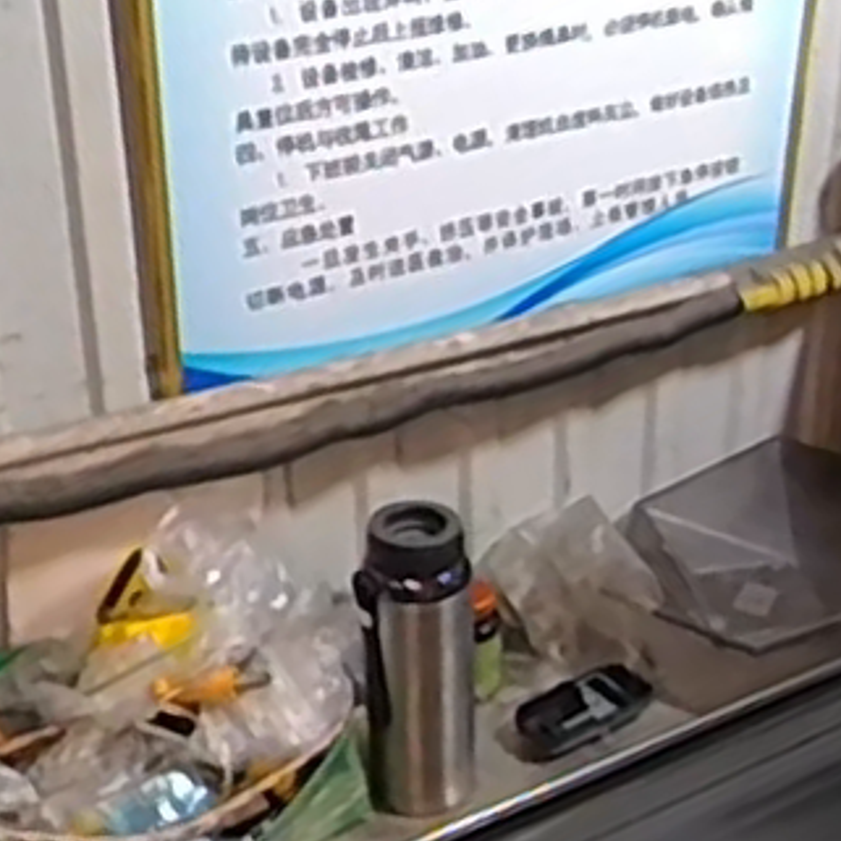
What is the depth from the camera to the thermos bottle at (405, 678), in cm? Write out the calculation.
Edges: (409, 499), (421, 816)
Physical size parallel to the image plane ≈ 22.2 cm
Size in the image = √((421 − 409)² + (816 − 499)²) = 317 px
Focal length ≈ 1530 px
Distance = focal length × physical size / size in the image = 1530 × 22.2 / 317 = 107.1 cm
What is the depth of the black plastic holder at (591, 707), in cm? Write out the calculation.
Edges: (517, 745), (652, 685)
Physical size parallel to the image plane ≈ 11.3 cm
Size in the image = √((652 − 517)² + (745 − 685)²) = 148 px
Distance = focal length × physical size / size in the image = 1530 × 11.3 / 148 = 116.8 cm
